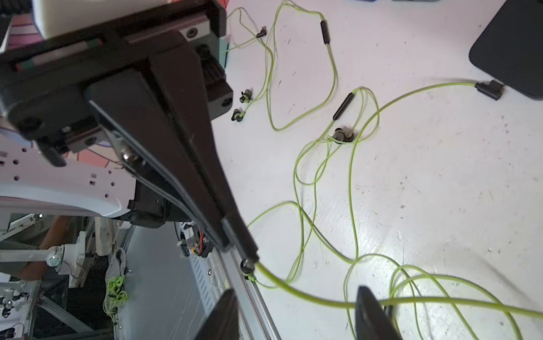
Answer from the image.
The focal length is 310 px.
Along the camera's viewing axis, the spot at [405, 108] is 29.2 cm out.
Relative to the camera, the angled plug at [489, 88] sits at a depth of 22.7 cm.
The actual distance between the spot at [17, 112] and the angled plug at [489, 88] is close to 29.4 cm.
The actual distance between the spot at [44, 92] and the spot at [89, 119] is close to 3.4 cm.
